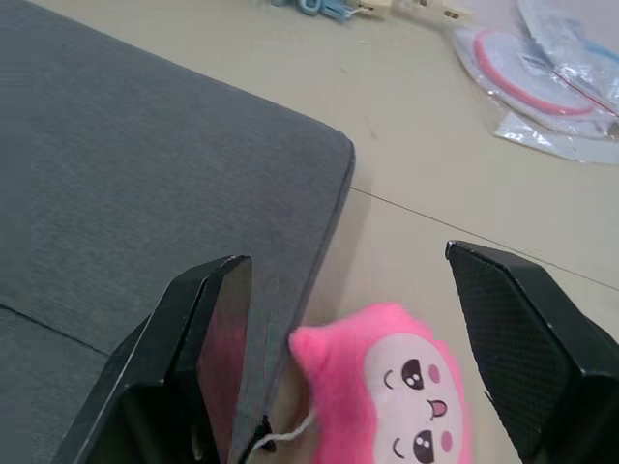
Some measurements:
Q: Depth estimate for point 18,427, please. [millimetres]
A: 144
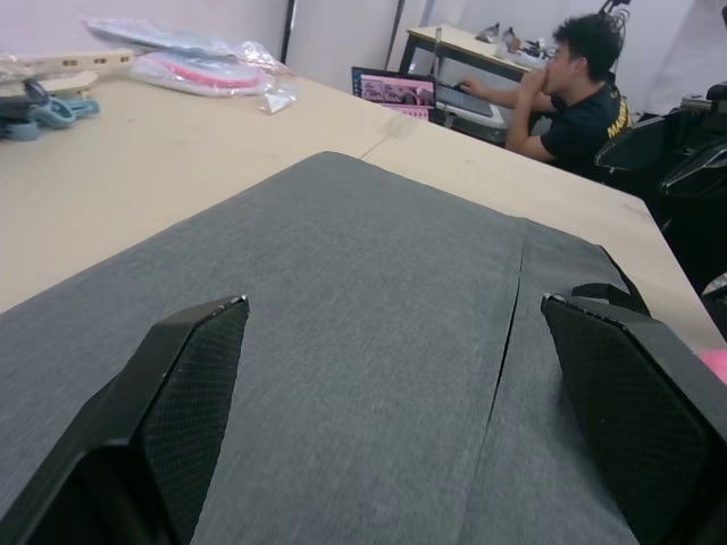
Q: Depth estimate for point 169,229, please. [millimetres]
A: 298
